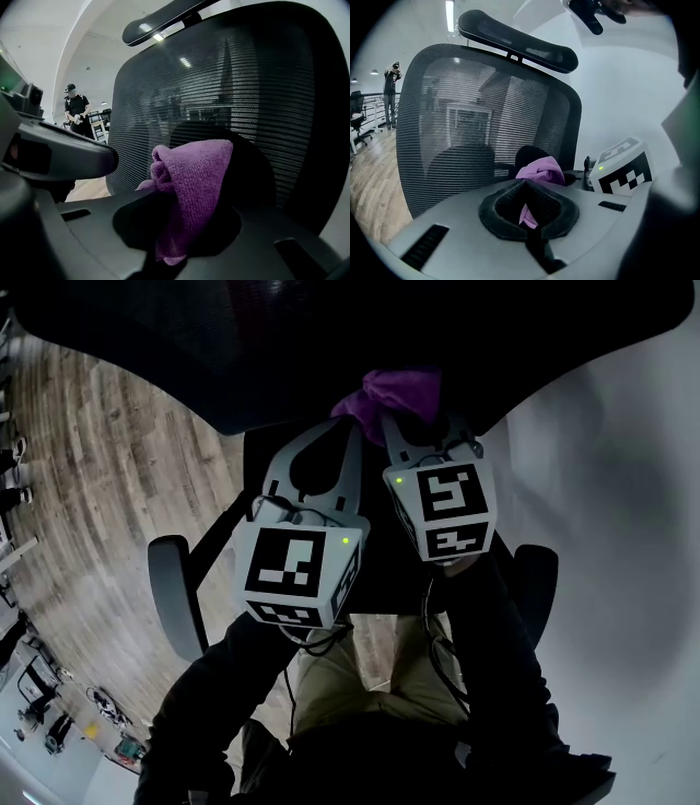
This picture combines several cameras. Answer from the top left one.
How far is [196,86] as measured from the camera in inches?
4.45

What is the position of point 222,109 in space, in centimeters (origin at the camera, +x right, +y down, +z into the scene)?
(5.1, -3.3, 9.2)

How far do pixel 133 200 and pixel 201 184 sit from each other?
48 mm

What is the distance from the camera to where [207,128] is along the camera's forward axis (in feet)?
0.334

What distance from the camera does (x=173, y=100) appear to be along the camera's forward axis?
0.433ft

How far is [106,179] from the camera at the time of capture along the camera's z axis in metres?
0.250

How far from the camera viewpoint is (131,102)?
20.1cm

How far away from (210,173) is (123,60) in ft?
15.904

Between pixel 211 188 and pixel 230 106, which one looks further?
pixel 230 106

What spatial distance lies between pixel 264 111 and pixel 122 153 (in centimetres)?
25.2

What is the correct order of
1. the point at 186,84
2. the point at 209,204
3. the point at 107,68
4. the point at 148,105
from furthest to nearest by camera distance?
the point at 107,68
the point at 148,105
the point at 186,84
the point at 209,204

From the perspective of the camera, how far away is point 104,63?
2.680m

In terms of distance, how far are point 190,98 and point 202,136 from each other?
0.053m

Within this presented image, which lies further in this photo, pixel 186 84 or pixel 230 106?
pixel 186 84

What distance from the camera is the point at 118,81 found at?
0.883 ft

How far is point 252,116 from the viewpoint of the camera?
7.4cm

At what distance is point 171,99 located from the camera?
0.134 m

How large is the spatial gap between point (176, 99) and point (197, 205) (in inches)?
5.00

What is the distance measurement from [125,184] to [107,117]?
3.471m

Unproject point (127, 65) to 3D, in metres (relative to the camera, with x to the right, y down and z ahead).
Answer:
(-0.158, -0.244, 0.251)

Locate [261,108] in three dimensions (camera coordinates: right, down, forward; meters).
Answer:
(0.083, -0.031, 0.070)

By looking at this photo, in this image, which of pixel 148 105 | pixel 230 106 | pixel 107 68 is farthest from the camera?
pixel 107 68

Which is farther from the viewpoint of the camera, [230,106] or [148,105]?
[148,105]
